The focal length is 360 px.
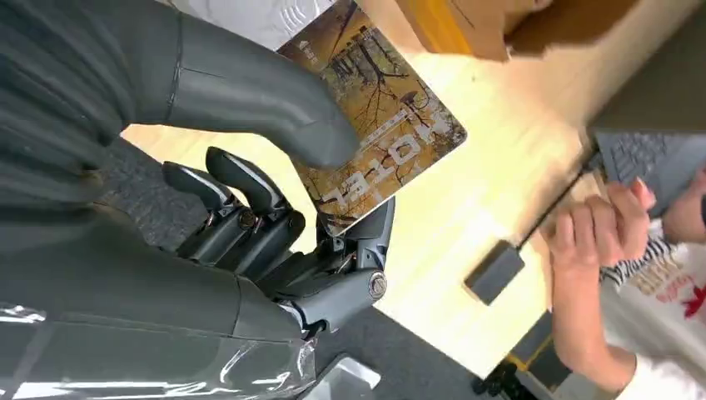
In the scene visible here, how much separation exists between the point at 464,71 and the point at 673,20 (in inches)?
10.71

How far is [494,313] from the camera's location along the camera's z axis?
0.475m

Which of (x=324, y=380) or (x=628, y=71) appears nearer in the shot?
(x=628, y=71)

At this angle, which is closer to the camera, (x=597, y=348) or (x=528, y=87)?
(x=528, y=87)

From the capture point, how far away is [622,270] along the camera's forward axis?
773mm

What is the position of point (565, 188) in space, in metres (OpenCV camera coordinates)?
(0.255, -0.017, 0.432)

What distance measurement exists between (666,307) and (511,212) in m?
0.583

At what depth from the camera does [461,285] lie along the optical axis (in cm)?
42.7

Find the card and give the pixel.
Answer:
(387, 134)

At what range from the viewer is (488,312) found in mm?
469

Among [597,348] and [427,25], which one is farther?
[597,348]

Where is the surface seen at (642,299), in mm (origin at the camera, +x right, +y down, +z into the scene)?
(598, 201, 738)

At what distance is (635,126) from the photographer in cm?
34.2

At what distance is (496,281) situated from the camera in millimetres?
422

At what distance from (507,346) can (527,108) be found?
348 mm

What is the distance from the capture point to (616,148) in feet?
1.372

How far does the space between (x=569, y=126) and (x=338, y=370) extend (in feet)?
4.588

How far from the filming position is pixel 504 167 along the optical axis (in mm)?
382
